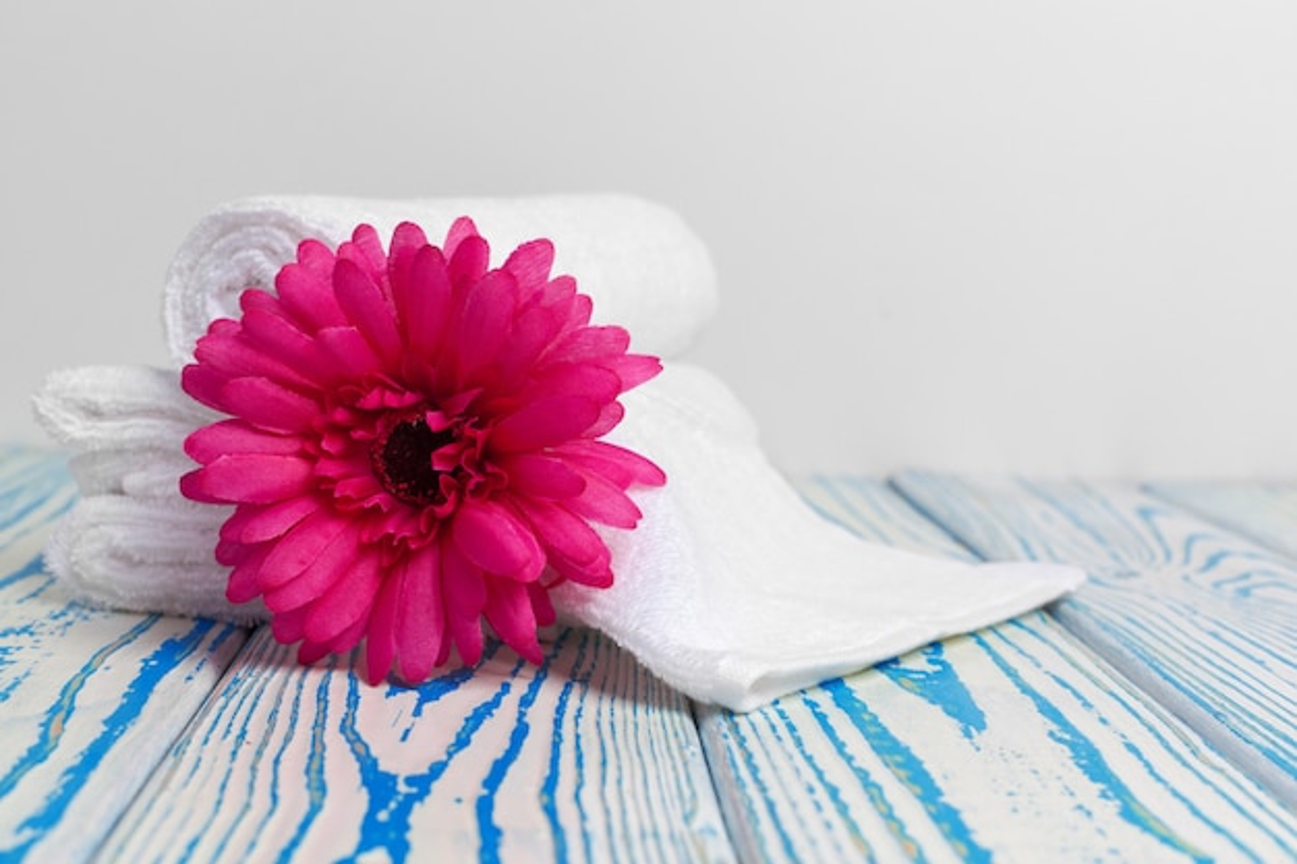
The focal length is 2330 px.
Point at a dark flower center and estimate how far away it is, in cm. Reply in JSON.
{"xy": [411, 461], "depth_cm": 53.6}
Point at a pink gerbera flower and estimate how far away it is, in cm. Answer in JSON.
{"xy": [413, 444], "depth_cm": 53.7}
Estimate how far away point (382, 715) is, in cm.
52.2
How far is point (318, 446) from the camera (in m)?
0.540
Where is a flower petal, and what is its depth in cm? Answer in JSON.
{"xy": [249, 479], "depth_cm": 53.1}
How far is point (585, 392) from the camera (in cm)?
52.9
